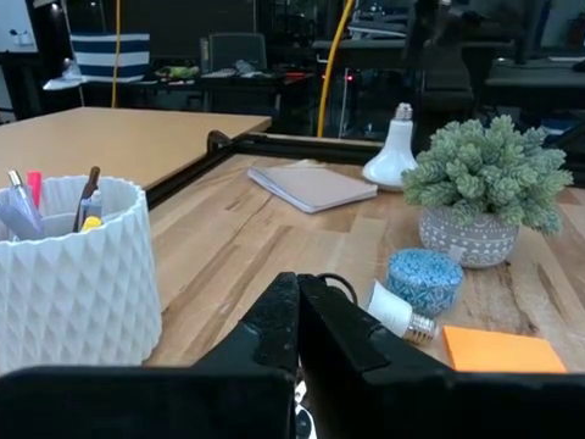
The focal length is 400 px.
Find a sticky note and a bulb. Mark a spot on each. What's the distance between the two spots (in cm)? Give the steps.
Sticky note: at (484, 351), depth ~ 29.5 cm
Bulb: at (411, 327), depth ~ 31.2 cm
Gap in the image plane ~ 5.1 cm
Depth gap = 31.2 - 29.5 = 1.7 cm
Distance = sqrt(gap in the image plane**2 + depth gap**2) = sqrt(5.1**2 + 1.7**2) = 5.4 cm
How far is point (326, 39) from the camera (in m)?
1.079
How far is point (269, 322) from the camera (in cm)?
7.5
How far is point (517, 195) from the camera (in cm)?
34.9
